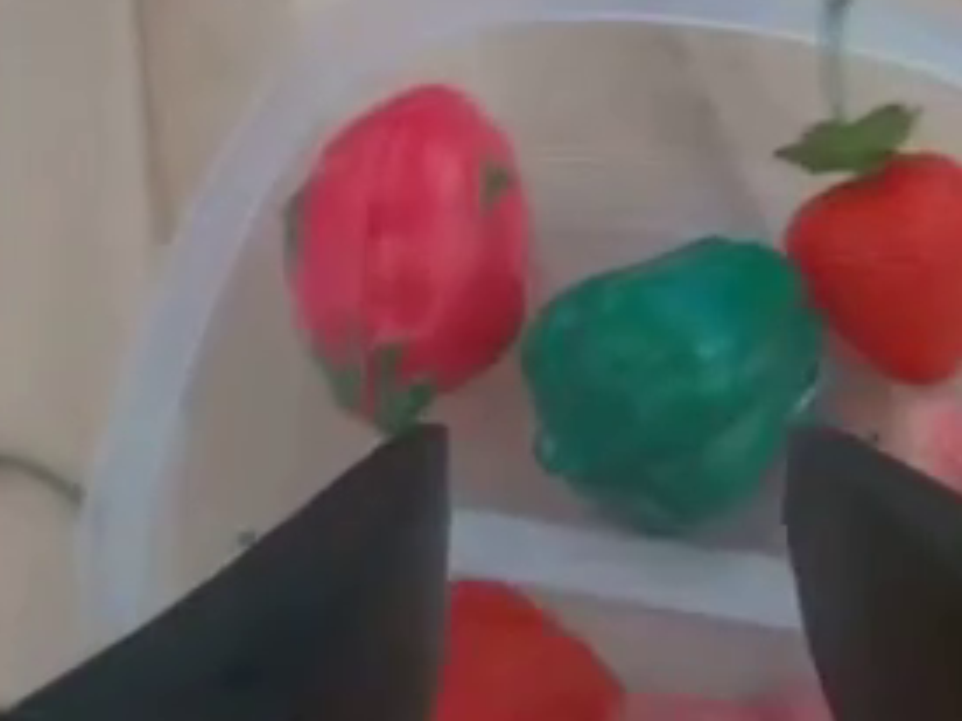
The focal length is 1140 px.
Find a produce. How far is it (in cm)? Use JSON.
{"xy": [407, 208], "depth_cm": 20.8}
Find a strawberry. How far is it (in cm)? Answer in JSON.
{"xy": [897, 236], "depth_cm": 20.0}
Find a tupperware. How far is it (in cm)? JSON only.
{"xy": [631, 61], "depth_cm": 27.3}
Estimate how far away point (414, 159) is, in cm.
21.1
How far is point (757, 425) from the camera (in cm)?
19.2
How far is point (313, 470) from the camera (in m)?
0.240
